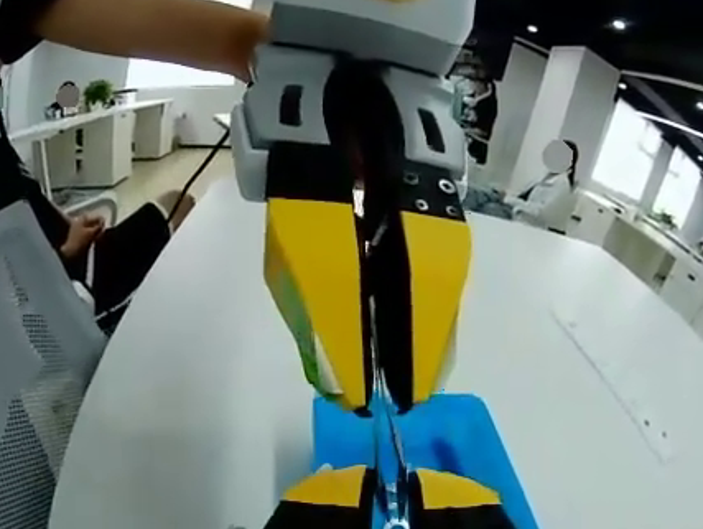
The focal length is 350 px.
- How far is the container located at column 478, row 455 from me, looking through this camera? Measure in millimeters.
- It's roughly 203 millimeters from the lens.
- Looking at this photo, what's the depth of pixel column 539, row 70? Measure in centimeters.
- Approximately 372.9 centimeters.
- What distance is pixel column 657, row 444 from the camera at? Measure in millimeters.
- Looks like 248 millimeters.
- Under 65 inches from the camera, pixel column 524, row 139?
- no
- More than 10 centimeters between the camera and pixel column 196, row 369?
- yes
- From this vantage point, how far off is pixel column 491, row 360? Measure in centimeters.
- I'd estimate 35.2 centimeters.
